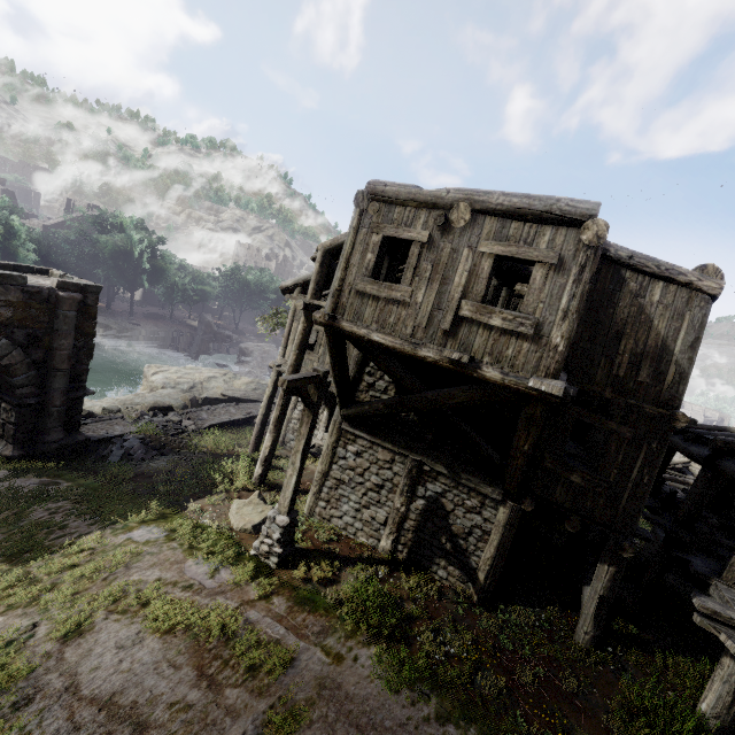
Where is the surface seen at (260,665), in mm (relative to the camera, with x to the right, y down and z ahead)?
(-1747, 4850, 5980)

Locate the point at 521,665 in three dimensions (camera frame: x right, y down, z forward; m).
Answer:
(3.07, 5.93, 7.31)

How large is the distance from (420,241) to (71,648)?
893 centimetres

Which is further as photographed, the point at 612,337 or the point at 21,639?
the point at 612,337

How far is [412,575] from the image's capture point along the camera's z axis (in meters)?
9.20

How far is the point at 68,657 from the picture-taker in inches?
216

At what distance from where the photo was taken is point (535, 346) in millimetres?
6328

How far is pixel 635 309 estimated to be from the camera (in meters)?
7.62

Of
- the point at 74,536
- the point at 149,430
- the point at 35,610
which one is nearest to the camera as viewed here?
the point at 35,610

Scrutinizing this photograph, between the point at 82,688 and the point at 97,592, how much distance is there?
187 centimetres

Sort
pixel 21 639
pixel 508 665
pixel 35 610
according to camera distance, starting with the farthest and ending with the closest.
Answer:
pixel 508 665
pixel 35 610
pixel 21 639

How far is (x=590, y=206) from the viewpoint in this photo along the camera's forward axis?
6.01 meters

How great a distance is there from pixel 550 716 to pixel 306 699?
4.34m

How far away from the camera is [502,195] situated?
21.7 feet

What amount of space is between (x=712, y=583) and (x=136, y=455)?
1688 centimetres

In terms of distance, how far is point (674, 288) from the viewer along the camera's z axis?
7.36 meters

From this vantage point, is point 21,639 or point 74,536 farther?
point 74,536

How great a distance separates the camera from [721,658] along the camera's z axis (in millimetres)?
6527

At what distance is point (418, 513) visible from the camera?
31.1ft

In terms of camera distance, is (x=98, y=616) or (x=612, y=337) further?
(x=612, y=337)

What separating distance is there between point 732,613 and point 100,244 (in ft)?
186

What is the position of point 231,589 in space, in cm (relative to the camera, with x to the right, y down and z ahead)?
(-272, 444, 734)

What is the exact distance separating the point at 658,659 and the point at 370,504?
23.7 ft
